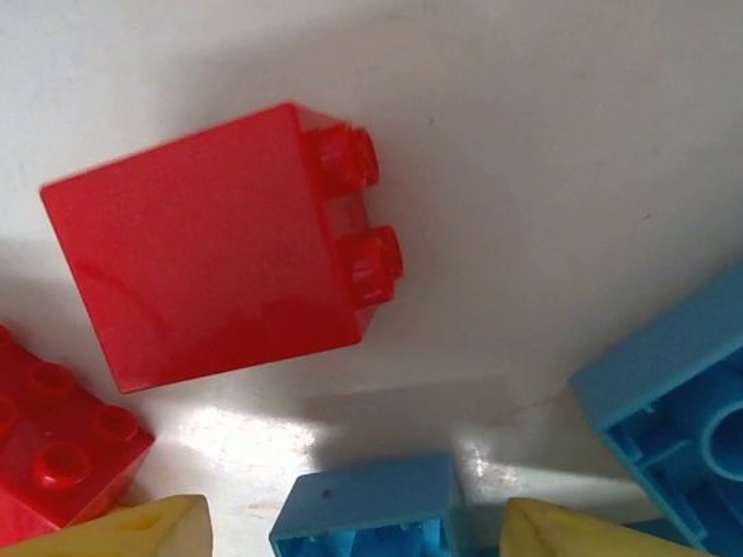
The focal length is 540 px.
Pulling the red brick at pixel (214, 247) to centre it in the picture: is the trailing edge its left or right side?
=> left
Which half of the photo should I crop off to remove the red brick at pixel (214, 247), right or left?
=> left
